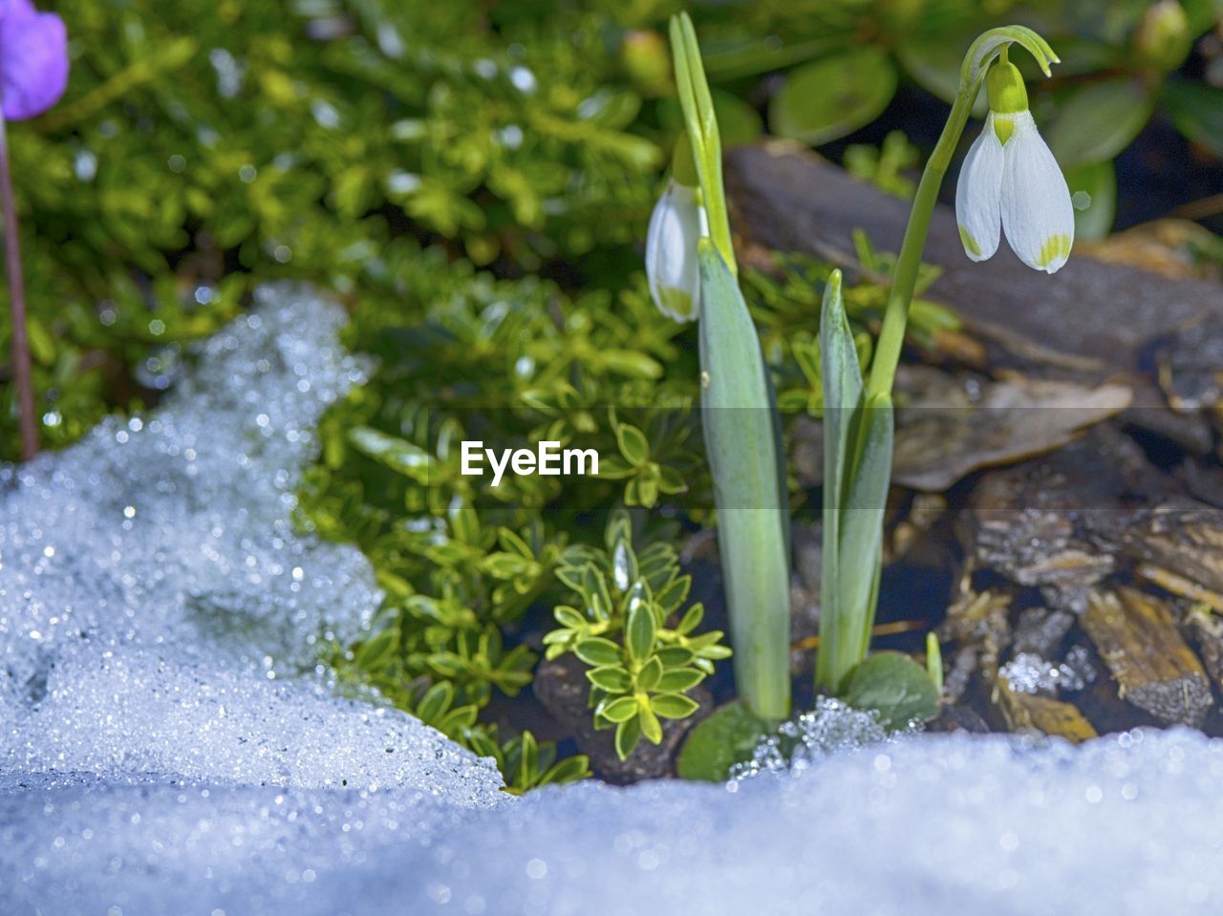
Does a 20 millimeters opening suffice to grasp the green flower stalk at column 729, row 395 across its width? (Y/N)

Y

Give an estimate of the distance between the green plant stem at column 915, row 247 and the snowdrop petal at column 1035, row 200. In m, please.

0.023 meters

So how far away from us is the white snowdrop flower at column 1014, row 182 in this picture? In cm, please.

23.7 centimeters

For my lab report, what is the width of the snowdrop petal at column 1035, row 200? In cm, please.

0.9 centimeters

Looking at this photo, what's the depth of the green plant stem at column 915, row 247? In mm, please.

254 millimeters

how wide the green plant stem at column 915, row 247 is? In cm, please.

0.3 centimeters

